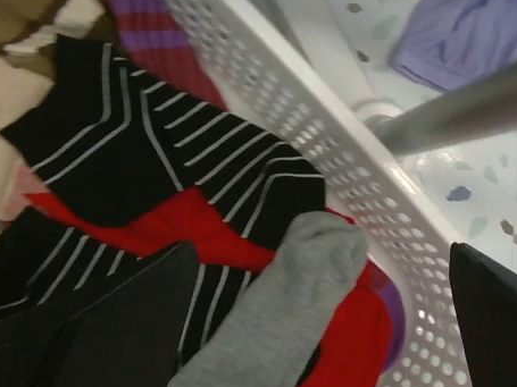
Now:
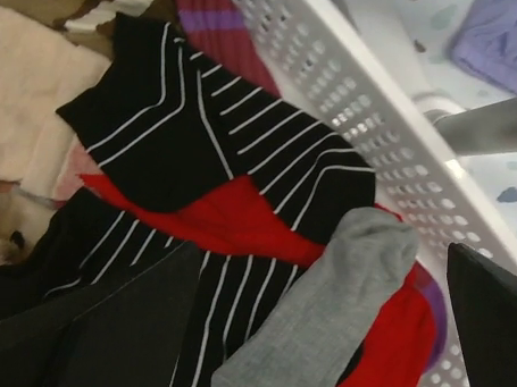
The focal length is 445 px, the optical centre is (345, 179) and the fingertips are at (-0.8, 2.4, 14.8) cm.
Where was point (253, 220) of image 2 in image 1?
[203, 230]
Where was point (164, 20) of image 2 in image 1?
[104, 41]
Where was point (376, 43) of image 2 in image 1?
[319, 55]
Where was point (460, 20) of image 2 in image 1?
[401, 30]
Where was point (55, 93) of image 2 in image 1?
out of view
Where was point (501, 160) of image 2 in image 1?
[449, 161]
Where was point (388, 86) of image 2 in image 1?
[323, 95]
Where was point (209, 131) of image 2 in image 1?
[156, 145]
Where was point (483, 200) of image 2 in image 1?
[422, 197]
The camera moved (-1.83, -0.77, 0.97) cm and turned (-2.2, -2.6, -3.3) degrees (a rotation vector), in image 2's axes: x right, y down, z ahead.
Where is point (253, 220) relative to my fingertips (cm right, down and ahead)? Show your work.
Same point in image 1: (203, 230)
Lens distortion: small
Corrected for the turn = (203, 230) rotated by (2.2, 2.6, 3.3) degrees = (223, 205)
Shift in x = 223 - 253 = -30 px
Pixels from centre = 223 - 345 = -122 px
Depth = (focal length * move right - pixels from centre * move ahead) / shift = (445 * (-1.83) - (-122) * 0.97) / (-30) = (-814.35 - (-118.34)) / (-30) = -696.01 / (-30) = 23.2 cm
Right of the camera = (x - centre x) * depth / focal length = (253 - 345) * 23.2 / 445 = -4.8 cm
Down from the camera = (y - centre y) * depth / focal length = (220 - 179) * 23.2 / 445 = 2.1 cm
Offset = (right, down, depth) - fingertips = (-4.8, 2.1, 23.2) - (-0.8, 2.4, 14.8) = (-4.0, -0.3, 8.4) cm
Would closing now pinch that exact spot? no
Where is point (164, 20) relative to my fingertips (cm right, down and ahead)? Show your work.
Same point in image 1: (104, 41)
Lens distortion: small
Corrected for the turn = (104, 41) rotated by (2.2, 2.6, 3.3) degrees = (135, 12)
Shift in x = 135 - 164 = -29 px
Pixels from centre = 135 - 345 = -210 px
Depth = (focal length * move right - pixels from centre * move ahead) / shift = (445 * (-1.83) - (-210) * 0.97) / (-29) = (-814.35 - (-203.7)) / (-29) = -610.65 / (-29) = 21.1 cm
Right of the camera ~ -8.7 cm
Down from the camera ~ -7.6 cm
Offset = (right, down, depth) - fingertips = (-8.7, -7.6, 21.1) - (-0.8, 2.4, 14.8) = (-7.9, -10.0, 6.3) cm
Would closing now pinch that exact spot? no
